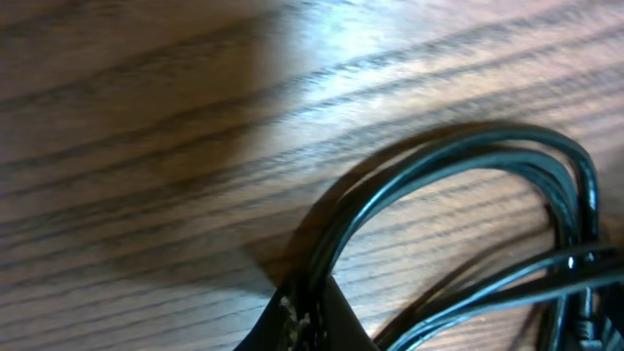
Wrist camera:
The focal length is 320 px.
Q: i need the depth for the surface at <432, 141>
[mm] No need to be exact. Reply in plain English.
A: From the lens, the surface at <432, 141> is about 88 millimeters away.
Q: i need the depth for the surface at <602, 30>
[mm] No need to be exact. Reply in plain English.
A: From the lens, the surface at <602, 30> is about 86 millimeters away.
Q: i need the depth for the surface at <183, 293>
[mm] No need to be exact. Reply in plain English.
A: From the lens, the surface at <183, 293> is about 88 millimeters away.
